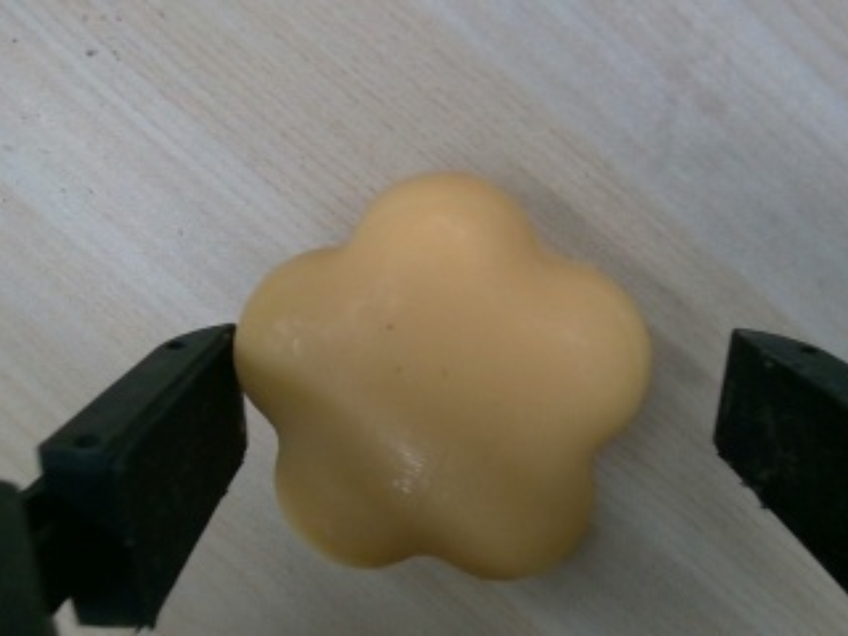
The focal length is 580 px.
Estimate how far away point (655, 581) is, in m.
0.119
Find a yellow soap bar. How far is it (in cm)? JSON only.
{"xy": [443, 351], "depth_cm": 8.0}
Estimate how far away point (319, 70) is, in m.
0.110
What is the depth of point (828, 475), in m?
0.070
